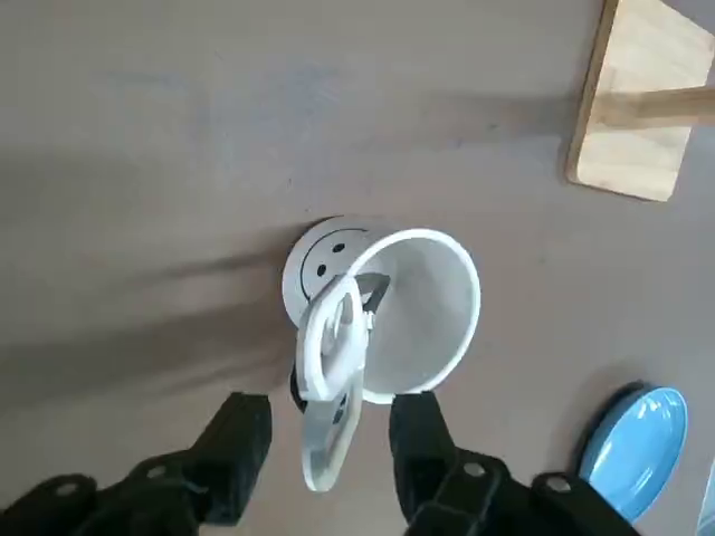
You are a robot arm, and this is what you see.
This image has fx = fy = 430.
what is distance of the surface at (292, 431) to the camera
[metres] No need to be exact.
roughly 0.31 metres
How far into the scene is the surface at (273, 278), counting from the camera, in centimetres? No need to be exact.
roughly 28 centimetres
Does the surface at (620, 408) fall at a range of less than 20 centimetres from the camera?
no
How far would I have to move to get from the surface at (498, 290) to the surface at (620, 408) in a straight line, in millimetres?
roughly 255 millimetres
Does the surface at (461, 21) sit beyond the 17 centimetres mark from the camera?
yes
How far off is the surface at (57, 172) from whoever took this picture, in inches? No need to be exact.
roughly 8 inches
